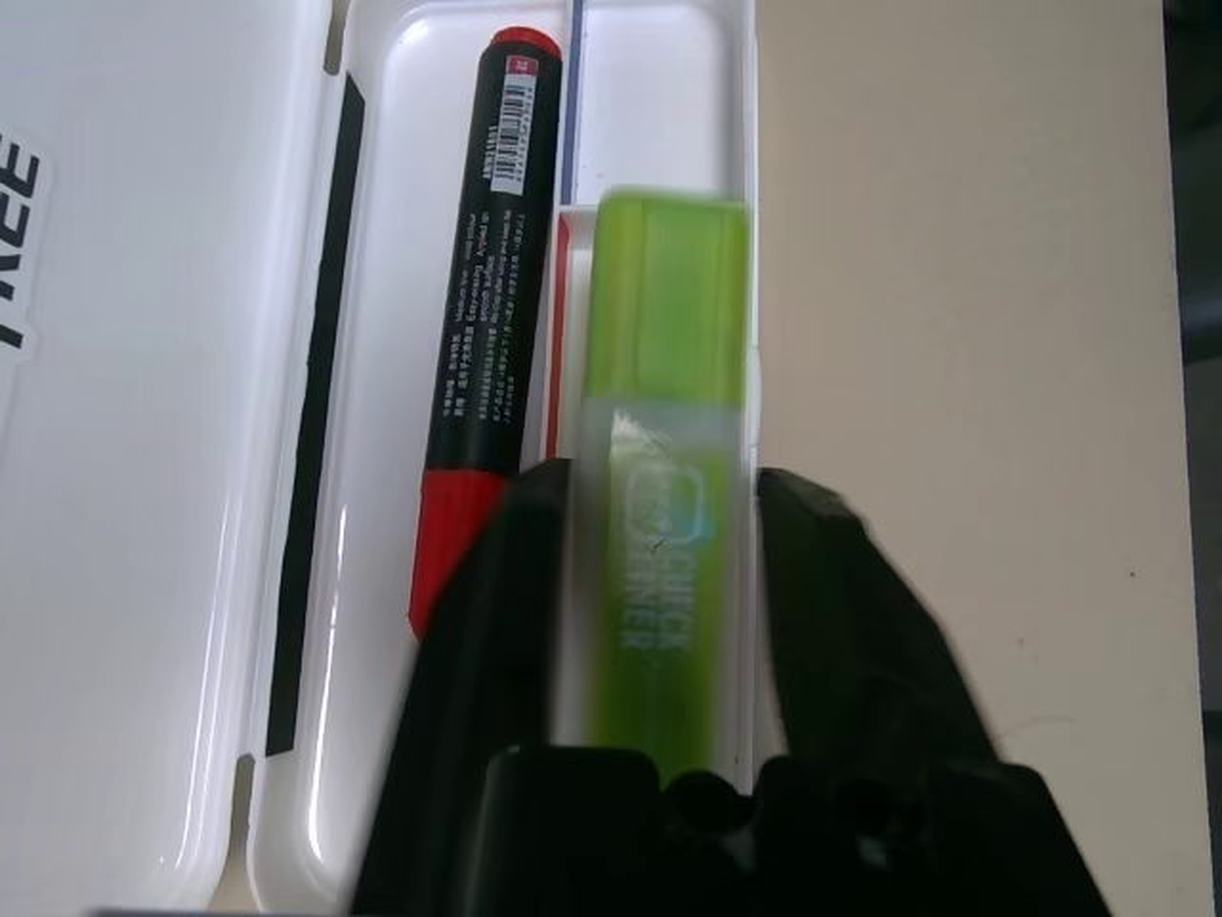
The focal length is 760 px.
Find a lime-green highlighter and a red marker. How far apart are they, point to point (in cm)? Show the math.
Lime-green highlighter: at (659, 440), depth ~ 12.1 cm
Red marker: at (478, 421), depth ~ 14.0 cm
Gap across the image ~ 3.2 cm
Depth gap = 14.0 - 12.1 = 1.9 cm
Distance = sqrt(gap across the image**2 + depth gap**2) = sqrt(3.2**2 + 1.9**2) = 3.7 cm
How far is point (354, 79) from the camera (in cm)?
16.4
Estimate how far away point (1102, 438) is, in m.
0.14
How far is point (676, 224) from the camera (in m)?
0.13
